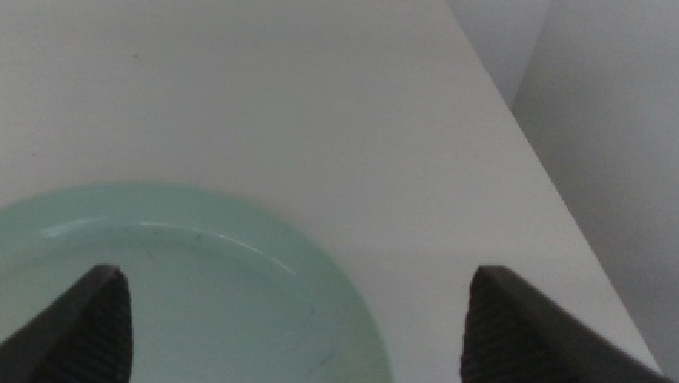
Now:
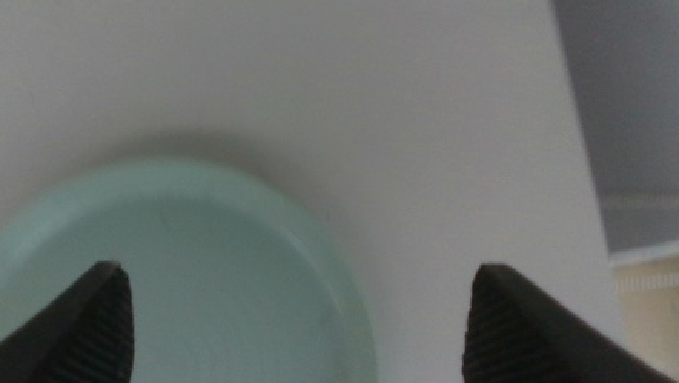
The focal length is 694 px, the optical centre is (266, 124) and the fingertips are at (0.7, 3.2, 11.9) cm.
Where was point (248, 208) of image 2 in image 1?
[241, 239]
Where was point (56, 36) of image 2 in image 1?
[68, 115]
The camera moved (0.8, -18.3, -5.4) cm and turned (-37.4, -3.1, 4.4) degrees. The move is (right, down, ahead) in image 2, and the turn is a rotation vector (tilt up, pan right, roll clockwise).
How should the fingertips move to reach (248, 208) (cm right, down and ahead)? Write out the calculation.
Match in image 1: (241, 239)
Lens distortion: small
Corrected for the turn = (241, 239) rotated by (37.4, 3.1, -4.4) degrees = (270, -244)
Parallax in y = -244 - 208 = -452 px
Pixels from centre = -244 - 124 = -368 px
Depth = (focal length · move down - pixels from centre · move ahead) / parallax = (694 · (-18.3) - (-368) · (-5.4)) / (-452) = (-12700.2 - 1987.2) / (-452) = -14687.4 / (-452) = 32.5 cm
Right of the camera = (x - centre x) · depth / focal length = (248 - 266) · 32.5 / 694 = -0.8 cm
Down from the camera = (y - centre y) · depth / focal length = (208 - 124) · 32.5 / 694 = 3.9 cm
From the fingertips = (right, down, depth) - fingertips = (-0.8, 3.9, 32.5) - (0.7, 3.2, 11.9) = (-1.5, 0.7, 20.6) cm
Between the fingers? no
